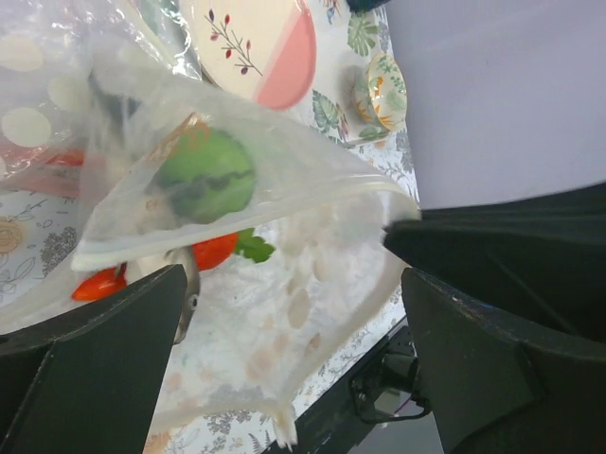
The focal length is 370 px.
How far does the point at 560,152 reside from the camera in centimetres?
62.7

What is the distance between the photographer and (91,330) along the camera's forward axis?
8.3cm

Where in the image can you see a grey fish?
[191, 287]

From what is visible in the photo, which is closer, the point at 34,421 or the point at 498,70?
the point at 34,421

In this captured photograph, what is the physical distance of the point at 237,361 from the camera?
1.471ft

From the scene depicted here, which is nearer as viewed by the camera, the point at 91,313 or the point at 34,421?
the point at 34,421

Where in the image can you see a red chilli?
(95, 283)

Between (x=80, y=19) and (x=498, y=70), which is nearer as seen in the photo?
(x=80, y=19)

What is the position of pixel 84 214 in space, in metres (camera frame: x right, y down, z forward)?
(-0.186, -0.014, 0.325)

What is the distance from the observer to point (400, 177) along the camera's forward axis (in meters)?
0.729

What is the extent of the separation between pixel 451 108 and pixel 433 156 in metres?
0.100

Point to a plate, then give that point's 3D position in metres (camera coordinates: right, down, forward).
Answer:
[271, 43], at (-0.031, -0.242, 0.476)

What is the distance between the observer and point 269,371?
0.482 m

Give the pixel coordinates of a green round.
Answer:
(206, 175)

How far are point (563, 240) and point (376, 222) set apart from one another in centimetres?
6.8

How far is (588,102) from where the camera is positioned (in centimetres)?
58.4

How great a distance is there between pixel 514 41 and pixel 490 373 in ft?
2.378

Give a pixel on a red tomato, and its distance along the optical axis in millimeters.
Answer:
[215,253], 281 millimeters

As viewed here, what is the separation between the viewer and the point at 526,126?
0.647 m

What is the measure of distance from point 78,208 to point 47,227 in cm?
2.9

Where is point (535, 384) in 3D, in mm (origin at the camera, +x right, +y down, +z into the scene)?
(44, 28, 67)

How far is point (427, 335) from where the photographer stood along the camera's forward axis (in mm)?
120
